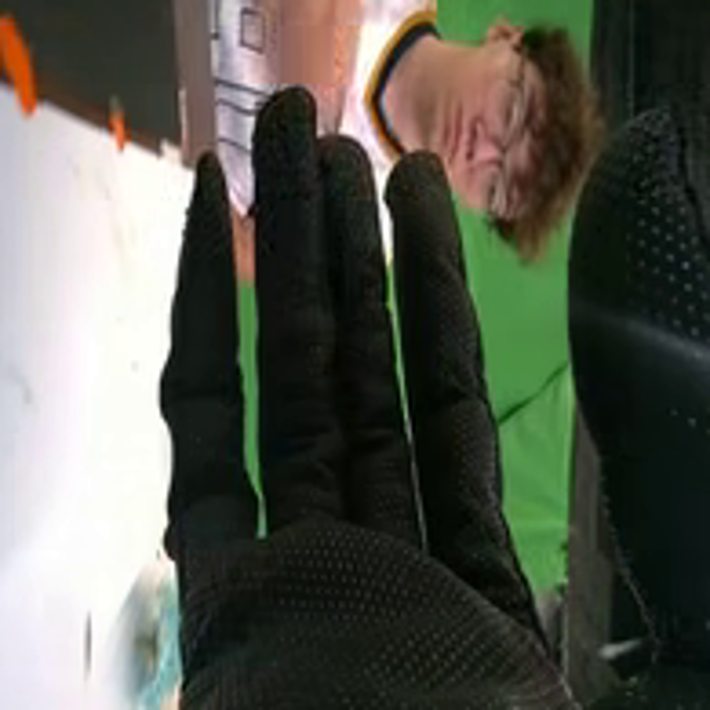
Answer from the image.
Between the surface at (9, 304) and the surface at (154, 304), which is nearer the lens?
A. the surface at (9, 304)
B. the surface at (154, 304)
A.
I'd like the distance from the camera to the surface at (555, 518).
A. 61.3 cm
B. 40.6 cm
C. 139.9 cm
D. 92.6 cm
C.
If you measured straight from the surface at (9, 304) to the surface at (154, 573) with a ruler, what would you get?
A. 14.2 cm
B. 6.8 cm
A.
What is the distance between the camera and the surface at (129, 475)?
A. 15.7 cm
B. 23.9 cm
B.
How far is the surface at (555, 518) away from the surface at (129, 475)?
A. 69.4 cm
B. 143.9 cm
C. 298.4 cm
B.
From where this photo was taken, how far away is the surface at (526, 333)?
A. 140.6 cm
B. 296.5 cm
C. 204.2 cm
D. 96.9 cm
A.
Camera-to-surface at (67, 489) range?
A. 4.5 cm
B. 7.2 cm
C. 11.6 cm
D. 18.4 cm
D.
